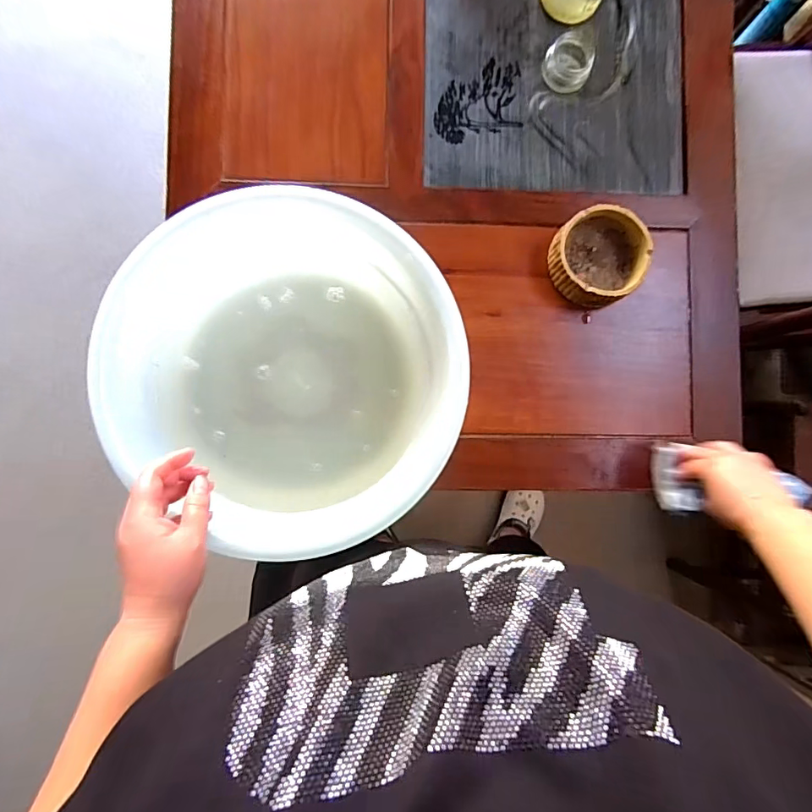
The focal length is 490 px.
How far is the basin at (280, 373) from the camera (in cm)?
55.4
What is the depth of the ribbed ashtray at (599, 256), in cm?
65.8
